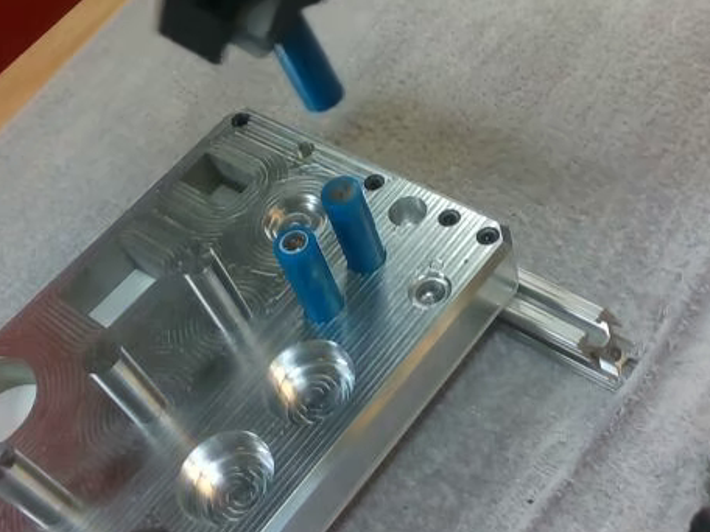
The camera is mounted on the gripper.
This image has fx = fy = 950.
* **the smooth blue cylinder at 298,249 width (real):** 18 millimeters.
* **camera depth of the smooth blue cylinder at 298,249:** 382 millimeters.
